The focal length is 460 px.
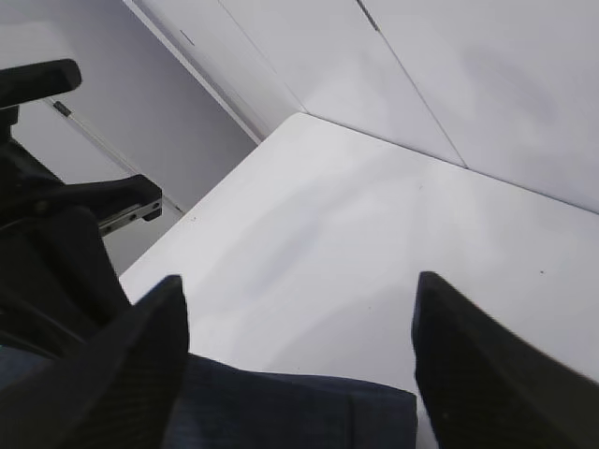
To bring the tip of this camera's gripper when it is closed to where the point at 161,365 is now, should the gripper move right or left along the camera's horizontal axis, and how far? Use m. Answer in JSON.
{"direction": "left", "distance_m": 0.029}

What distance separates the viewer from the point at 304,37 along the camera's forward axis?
52.1 cm

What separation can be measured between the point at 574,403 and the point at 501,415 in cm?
1.1

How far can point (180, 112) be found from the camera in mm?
1561

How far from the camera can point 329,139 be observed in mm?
709

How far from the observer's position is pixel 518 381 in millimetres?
72

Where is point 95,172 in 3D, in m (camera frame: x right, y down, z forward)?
(-0.617, -0.106, 1.385)

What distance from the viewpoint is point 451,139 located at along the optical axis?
1.415 ft

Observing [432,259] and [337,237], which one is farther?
[337,237]

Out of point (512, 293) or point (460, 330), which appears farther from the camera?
point (512, 293)

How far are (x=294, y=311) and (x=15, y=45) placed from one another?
4.128 ft

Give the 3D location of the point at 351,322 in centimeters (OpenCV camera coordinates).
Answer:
(4.3, 10.0, 40.1)

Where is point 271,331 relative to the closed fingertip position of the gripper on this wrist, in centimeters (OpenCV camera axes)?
(-2.9, 9.8, 33.8)

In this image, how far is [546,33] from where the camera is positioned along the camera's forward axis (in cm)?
24.4

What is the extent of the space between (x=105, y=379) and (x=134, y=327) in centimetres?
1.6

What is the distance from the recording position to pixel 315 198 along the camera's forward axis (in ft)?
1.97

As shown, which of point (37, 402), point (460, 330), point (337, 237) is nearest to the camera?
point (37, 402)

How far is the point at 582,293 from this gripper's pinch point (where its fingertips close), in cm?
25.1

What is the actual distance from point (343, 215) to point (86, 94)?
3.762 ft

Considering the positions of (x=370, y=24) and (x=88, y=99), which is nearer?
(x=370, y=24)

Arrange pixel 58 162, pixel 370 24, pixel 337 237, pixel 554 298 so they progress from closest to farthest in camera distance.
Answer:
pixel 554 298 < pixel 370 24 < pixel 337 237 < pixel 58 162

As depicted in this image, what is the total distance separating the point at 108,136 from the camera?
1408 mm

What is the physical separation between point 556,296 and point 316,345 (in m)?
0.20

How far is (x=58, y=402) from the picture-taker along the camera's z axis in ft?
0.22

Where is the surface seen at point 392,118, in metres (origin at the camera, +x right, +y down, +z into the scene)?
(0.100, -0.099, 0.508)

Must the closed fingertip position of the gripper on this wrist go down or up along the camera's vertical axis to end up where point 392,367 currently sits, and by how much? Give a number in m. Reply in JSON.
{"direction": "down", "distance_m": 0.093}

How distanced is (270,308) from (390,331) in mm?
160
